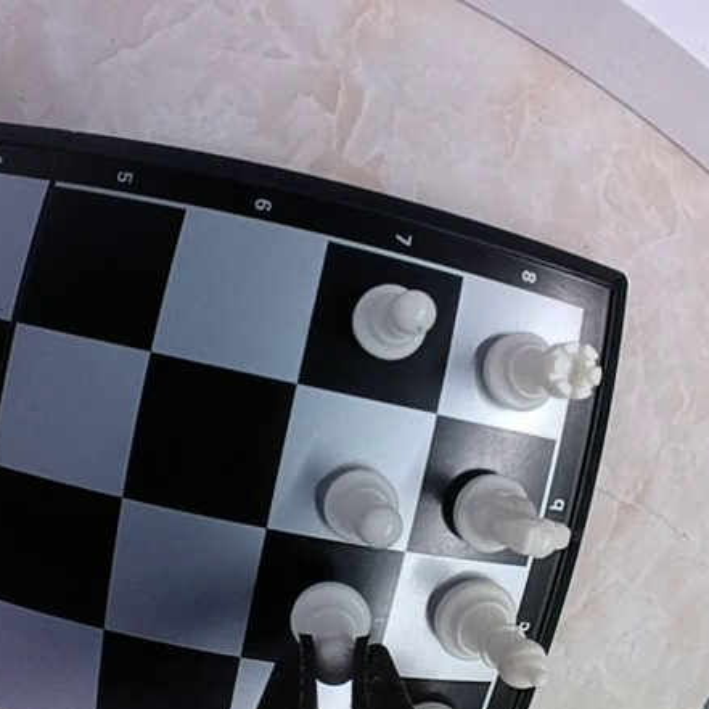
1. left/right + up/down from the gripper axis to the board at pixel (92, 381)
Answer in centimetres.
To center the board at pixel (92, 381) on the tool axis, the gripper moves 5.0 centimetres to the left and 3.8 centimetres up.
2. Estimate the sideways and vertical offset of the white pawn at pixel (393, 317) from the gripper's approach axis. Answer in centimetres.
Aligning the claw with the white pawn at pixel (393, 317) in gripper coordinates takes 1.3 centimetres to the right and 5.0 centimetres up.
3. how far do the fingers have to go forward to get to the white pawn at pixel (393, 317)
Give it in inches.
Only counting the approach direction, the white pawn at pixel (393, 317) is forward of the fingertip plane by 1.8 inches.
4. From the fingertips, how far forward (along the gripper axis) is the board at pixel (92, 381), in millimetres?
The forward offset of the board at pixel (92, 381) from the gripper's fingertips along the approach axis is 40 millimetres.
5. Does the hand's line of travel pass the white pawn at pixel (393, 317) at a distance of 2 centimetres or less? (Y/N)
N
